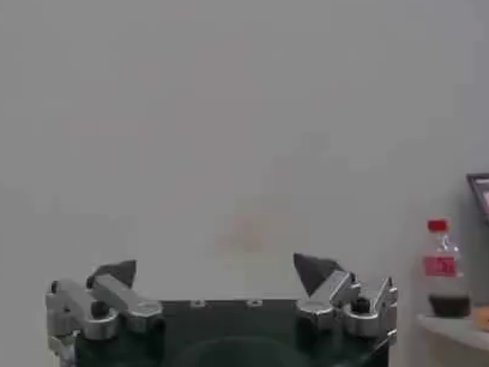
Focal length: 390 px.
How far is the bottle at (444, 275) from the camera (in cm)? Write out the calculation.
Real size ~ 17.0 cm
Endpoints: (434, 220), (452, 317)
Size in the image = sqrt((452 - 434)**2 + (317 - 220)**2) = 99 px
Distance = focal length * real size / size in the image = 390 * 17.0 / 99 = 67.0 cm
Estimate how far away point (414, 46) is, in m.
0.81
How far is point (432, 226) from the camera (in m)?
0.73
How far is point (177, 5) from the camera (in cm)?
74.6
